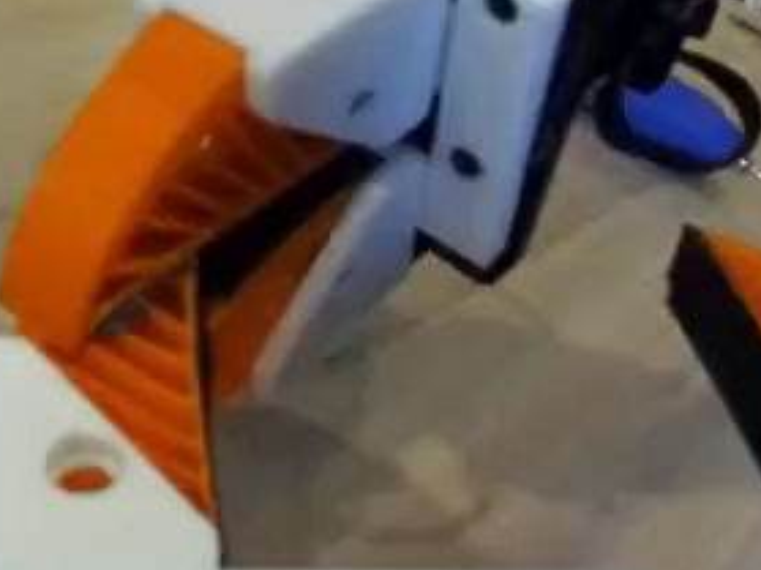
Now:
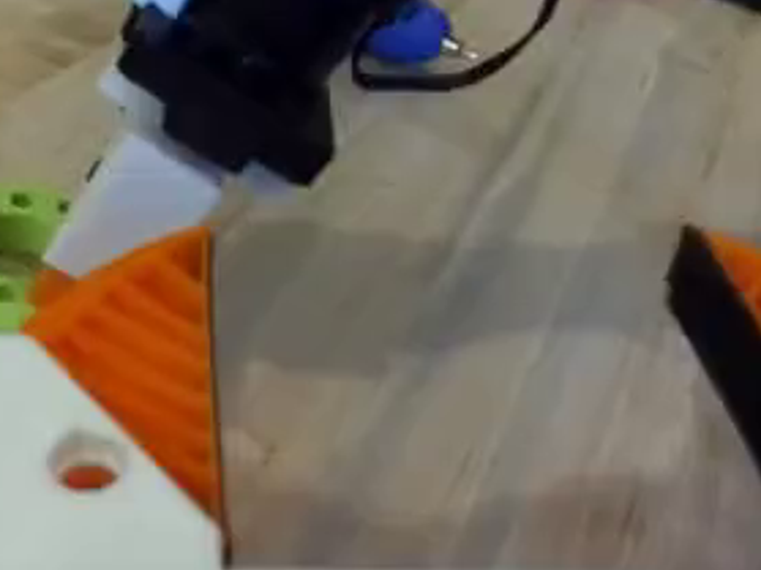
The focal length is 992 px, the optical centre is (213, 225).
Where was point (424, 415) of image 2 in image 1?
[646, 515]
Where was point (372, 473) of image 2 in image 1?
[583, 555]
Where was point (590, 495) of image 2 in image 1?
out of view
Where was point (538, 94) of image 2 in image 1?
out of view
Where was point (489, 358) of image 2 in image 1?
[726, 478]
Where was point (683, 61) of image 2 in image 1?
out of view
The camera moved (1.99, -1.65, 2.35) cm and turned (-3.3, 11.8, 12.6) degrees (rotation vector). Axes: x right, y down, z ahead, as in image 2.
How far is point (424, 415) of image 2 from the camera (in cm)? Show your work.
Match in image 1: (646, 515)
Lens distortion: small
With the camera's turn undone = (646, 515) rotated by (3.3, -11.8, -12.6) degrees = (459, 365)
Disparity in y = 365 − 415 = -50 px
Pixels from centre = 365 − 225 = 140 px
Depth = (focal length × move down − pixels from centre × move ahead) / disparity = (992 × (-1.65) − 140 × 2.35) / (-50) = (-1636.8 − 329) / (-50) = -1965.8 / (-50) = 39.3 cm
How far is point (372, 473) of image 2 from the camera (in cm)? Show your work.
Match in image 1: (583, 555)
Lens distortion: small
With the camera's turn undone = (583, 555) rotated by (3.3, -11.8, -12.6) degrees = (413, 416)
Disparity in y = 416 − 473 = -57 px
Pixels from centre = 416 − 225 = 191 px
Depth = (focal length × move down − pixels from centre × move ahead) / disparity = (992 × (-1.65) − 191 × 2.35) / (-57) = (-1636.8 − 448.85) / (-57) = -2085.65 / (-57) = 36.6 cm
